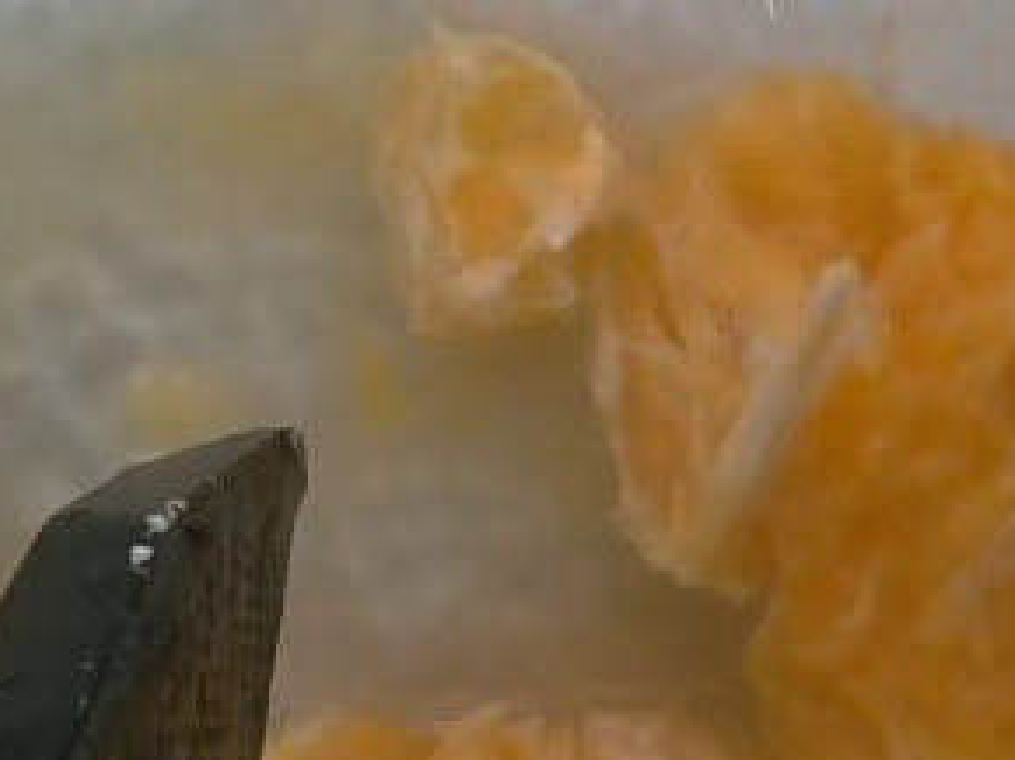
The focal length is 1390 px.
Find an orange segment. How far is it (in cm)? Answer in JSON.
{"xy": [491, 173], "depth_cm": 11.3}
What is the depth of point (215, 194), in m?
0.121
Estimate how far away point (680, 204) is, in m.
0.114
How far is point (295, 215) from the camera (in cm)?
12.1
